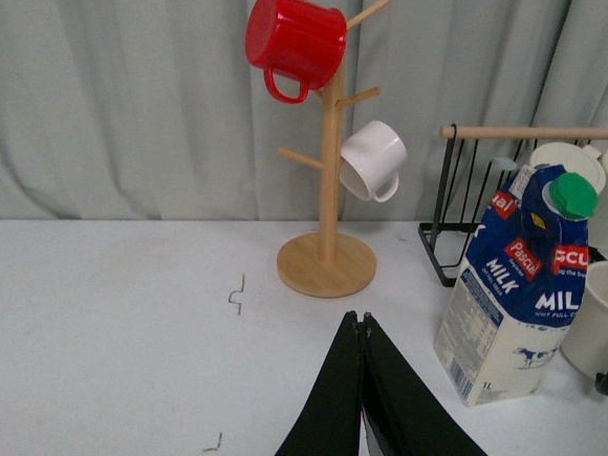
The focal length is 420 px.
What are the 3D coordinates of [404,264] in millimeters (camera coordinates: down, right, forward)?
(48, 130, 542)

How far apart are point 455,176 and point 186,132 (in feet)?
1.164

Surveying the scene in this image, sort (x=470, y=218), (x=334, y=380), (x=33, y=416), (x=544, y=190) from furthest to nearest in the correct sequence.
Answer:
(x=470, y=218) → (x=33, y=416) → (x=544, y=190) → (x=334, y=380)

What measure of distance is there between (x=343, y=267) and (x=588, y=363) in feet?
0.870

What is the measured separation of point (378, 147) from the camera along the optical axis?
458mm

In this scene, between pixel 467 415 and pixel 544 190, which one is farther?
pixel 467 415

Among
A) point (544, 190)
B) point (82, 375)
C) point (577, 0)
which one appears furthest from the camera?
point (577, 0)

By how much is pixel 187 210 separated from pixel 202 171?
0.076m

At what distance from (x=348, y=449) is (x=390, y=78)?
1.603 feet

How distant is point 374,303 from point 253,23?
1.039ft

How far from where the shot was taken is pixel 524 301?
11.60 inches

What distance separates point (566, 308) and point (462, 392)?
133 millimetres

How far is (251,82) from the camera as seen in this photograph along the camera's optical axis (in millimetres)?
486

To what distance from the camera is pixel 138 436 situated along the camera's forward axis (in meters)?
0.343

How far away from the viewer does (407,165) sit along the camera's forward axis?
565mm

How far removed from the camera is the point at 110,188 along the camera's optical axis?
22.94 inches

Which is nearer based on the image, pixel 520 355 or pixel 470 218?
pixel 520 355

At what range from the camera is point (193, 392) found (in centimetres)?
37.9

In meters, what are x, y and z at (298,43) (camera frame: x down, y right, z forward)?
(-0.156, -0.005, 0.353)

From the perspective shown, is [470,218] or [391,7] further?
[470,218]

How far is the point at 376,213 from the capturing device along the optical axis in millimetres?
620

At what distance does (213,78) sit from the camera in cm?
49.2

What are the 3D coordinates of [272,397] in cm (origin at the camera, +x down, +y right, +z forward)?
(15.2, -2.9, 37.5)
